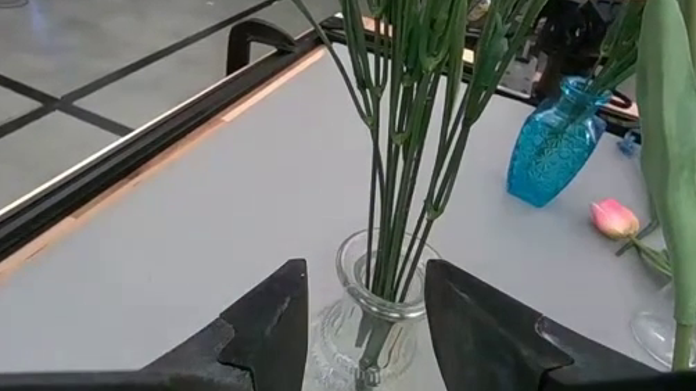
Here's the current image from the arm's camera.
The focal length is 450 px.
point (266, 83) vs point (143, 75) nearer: point (266, 83)
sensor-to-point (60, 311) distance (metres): 0.28
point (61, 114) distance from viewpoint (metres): 1.83
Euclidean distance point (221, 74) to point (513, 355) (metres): 2.48
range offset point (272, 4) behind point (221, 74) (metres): 0.98
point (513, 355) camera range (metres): 0.07
